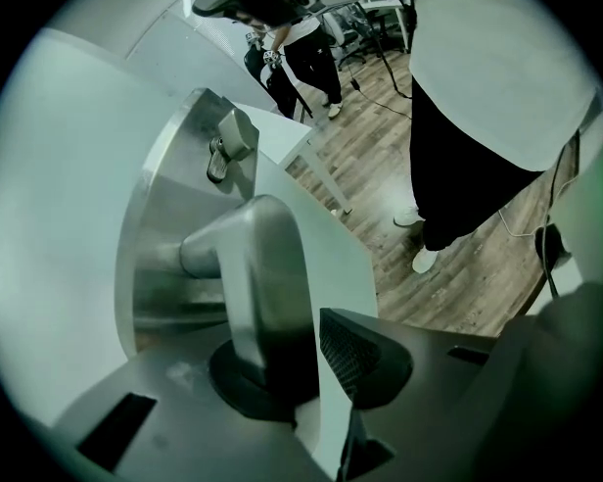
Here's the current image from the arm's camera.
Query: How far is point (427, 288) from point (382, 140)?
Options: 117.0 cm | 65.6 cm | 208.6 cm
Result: 117.0 cm
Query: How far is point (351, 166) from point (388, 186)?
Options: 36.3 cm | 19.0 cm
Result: 36.3 cm
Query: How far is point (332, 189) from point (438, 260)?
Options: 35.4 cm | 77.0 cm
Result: 77.0 cm
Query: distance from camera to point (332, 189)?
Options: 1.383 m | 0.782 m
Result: 0.782 m
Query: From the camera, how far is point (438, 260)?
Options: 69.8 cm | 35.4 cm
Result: 69.8 cm
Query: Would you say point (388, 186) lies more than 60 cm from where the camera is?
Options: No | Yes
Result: Yes
